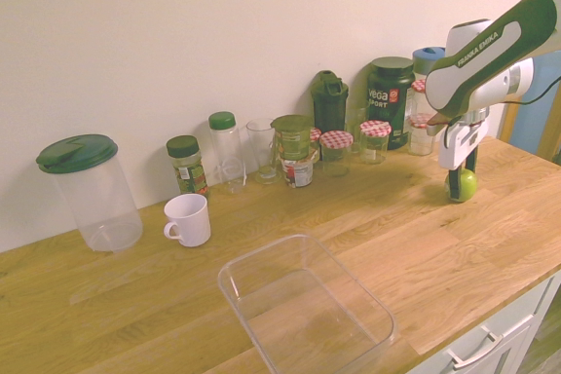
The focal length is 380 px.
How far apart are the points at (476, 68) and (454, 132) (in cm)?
19.3
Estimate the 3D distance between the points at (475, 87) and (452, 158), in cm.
19.2
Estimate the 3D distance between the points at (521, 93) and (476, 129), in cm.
16.3
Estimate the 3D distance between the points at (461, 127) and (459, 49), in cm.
14.1
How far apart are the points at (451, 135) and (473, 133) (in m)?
0.095
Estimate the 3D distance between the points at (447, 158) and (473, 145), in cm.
10.5
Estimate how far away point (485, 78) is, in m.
0.538
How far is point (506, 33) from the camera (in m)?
0.484
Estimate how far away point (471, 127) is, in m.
0.756
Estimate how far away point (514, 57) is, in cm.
48.9
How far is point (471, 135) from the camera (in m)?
0.780
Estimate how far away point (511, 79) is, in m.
0.608
